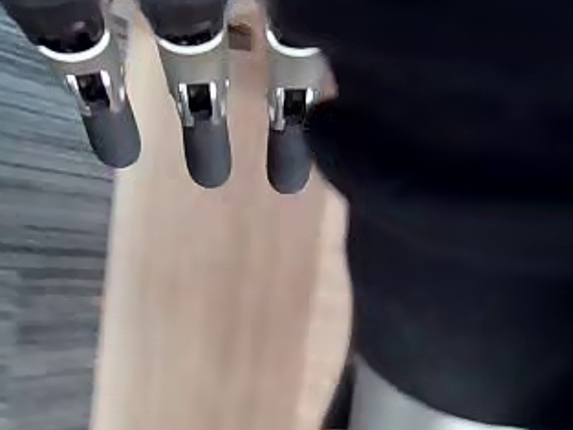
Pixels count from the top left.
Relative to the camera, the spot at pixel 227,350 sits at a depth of 81.9 centimetres.
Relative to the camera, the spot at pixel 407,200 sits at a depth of 6.6 centimetres.
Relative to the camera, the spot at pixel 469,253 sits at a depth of 6.6 centimetres.
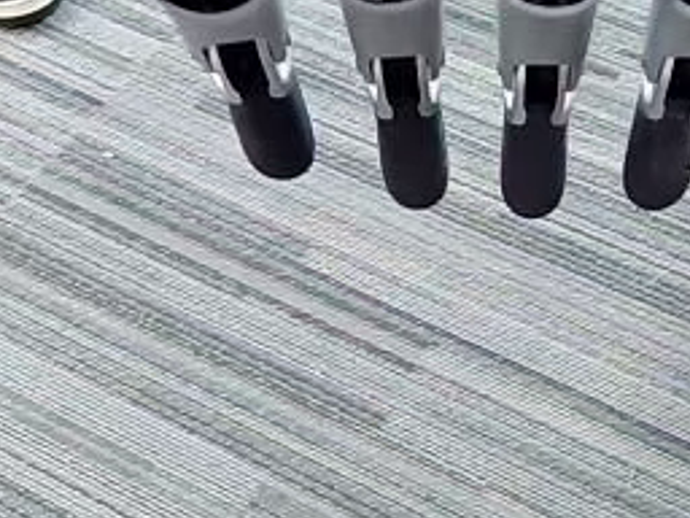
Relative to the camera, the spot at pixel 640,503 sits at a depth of 55.6 centimetres.
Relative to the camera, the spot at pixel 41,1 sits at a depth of 88.7 centimetres.
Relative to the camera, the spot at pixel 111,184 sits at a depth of 76.8 centimetres.
